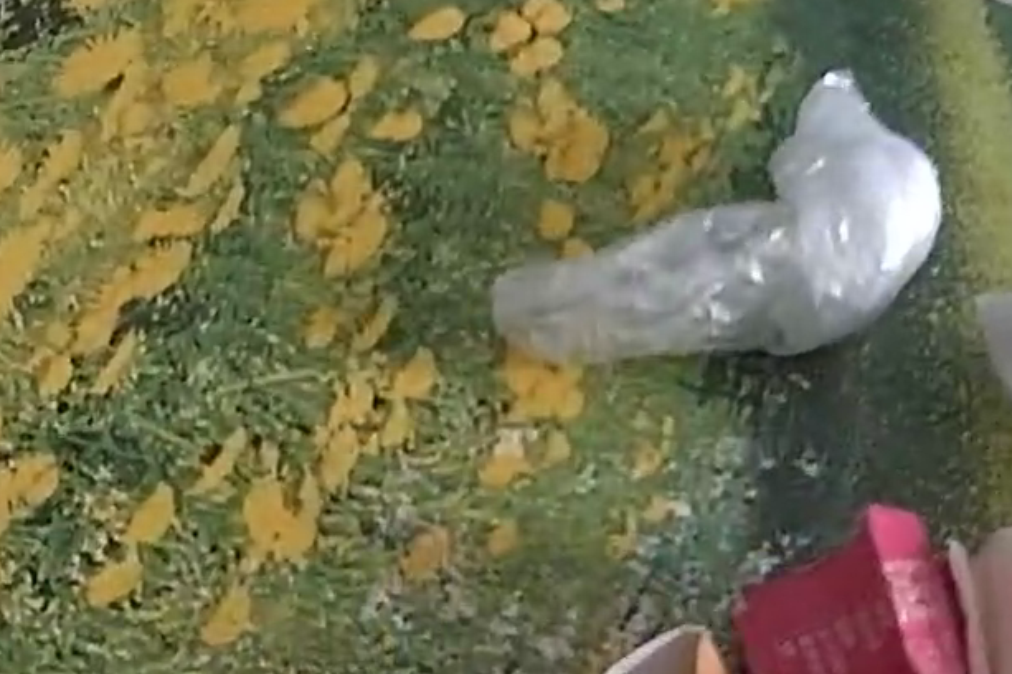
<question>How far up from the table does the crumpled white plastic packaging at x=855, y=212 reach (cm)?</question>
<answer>3.3</answer>
